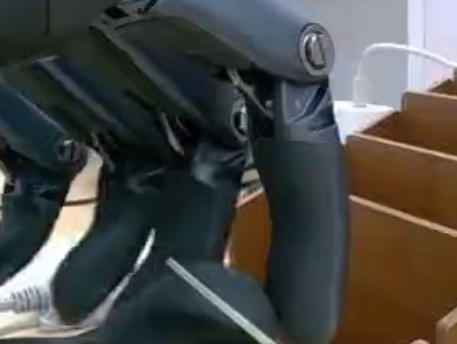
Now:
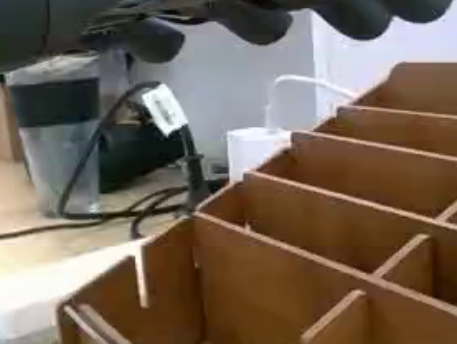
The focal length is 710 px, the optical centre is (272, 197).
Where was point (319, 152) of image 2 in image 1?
[441, 115]
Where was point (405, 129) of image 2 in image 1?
out of view
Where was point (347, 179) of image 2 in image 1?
out of view
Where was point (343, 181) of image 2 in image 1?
out of view
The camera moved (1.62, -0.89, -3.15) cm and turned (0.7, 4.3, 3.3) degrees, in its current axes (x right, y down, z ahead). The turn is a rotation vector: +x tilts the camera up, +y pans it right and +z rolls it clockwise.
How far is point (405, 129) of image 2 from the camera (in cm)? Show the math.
Same point in image 1: out of view, so can't triangulate
Depth: about 25.1 cm
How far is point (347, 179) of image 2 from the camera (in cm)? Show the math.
Same point in image 1: out of view, so can't triangulate
Depth: about 24.7 cm
